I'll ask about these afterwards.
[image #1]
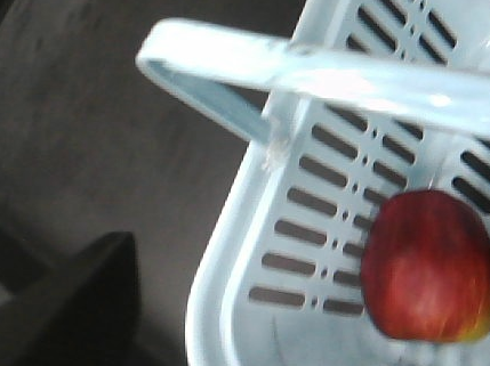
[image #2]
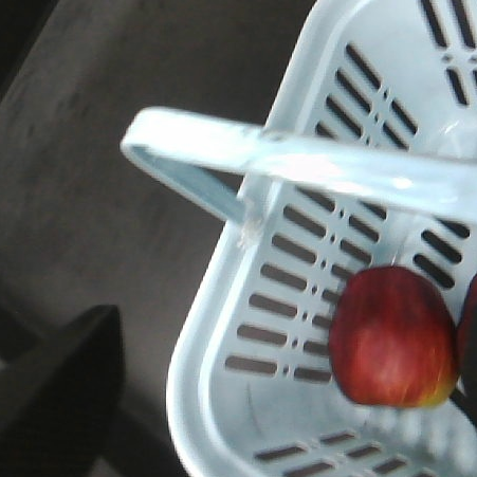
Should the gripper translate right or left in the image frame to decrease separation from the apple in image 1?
Right

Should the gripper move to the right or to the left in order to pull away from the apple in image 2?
Left

